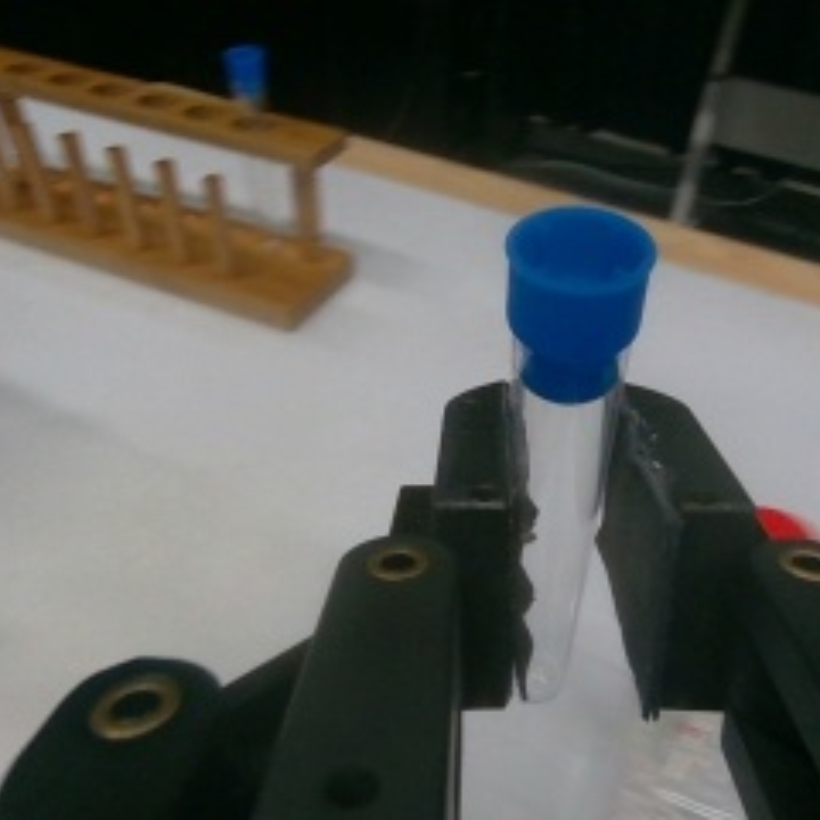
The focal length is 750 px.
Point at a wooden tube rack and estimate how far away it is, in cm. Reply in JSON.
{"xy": [254, 268], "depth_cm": 40.9}
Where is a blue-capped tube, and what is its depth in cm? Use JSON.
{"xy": [582, 251], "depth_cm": 6.9}
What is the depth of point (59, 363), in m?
0.357
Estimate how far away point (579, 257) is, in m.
0.069
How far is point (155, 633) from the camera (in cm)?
25.6
